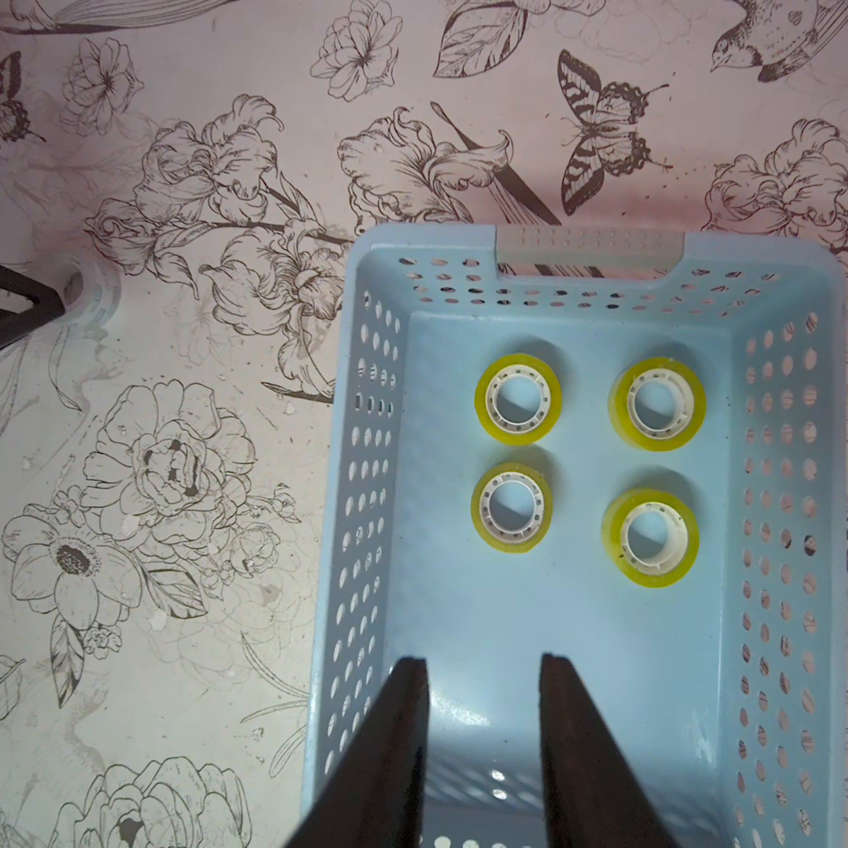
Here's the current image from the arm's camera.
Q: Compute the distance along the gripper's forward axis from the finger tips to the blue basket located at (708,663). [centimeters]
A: 12.0 centimeters.
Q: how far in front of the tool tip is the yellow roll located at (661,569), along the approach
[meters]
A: Around 0.135 meters forward.
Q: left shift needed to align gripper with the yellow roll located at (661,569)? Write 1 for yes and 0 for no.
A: 0
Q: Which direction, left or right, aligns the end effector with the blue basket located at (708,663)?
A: Should be right.
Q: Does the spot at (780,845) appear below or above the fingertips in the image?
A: The spot at (780,845) appears below the fingertips in the image.
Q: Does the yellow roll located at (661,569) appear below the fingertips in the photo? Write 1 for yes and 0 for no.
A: 0.
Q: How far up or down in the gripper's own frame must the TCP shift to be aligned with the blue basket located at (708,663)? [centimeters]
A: You'd move 14.7 centimeters down.
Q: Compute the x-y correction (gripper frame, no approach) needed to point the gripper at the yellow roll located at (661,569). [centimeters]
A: It's 9.5 centimeters right and 9.6 centimeters down.
